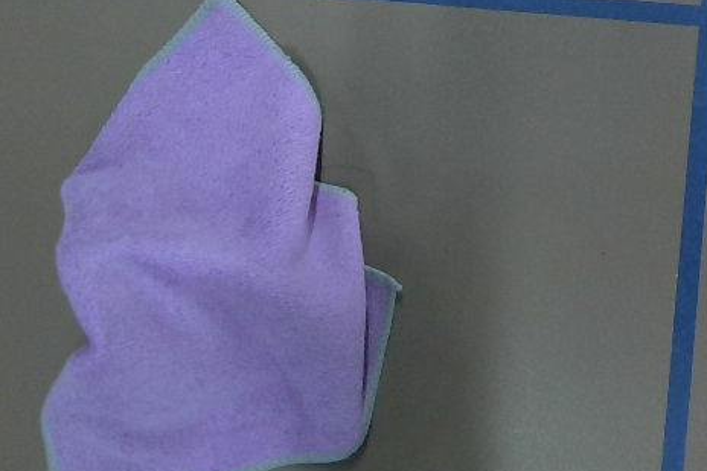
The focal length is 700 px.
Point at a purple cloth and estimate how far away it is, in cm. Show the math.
Pixel: (232, 311)
Opposite edges: (59, 239), (363, 265)
Apparent size = √((363 − 59)² + (265 − 239)²) = 305 px
Physical size ≈ 13.2 cm
Distance from the camera = focal length × physical size / apparent size = 700 × 13.2 / 305 = 30.3 cm
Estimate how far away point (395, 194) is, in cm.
34.6
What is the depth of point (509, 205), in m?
0.340
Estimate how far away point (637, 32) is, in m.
0.341
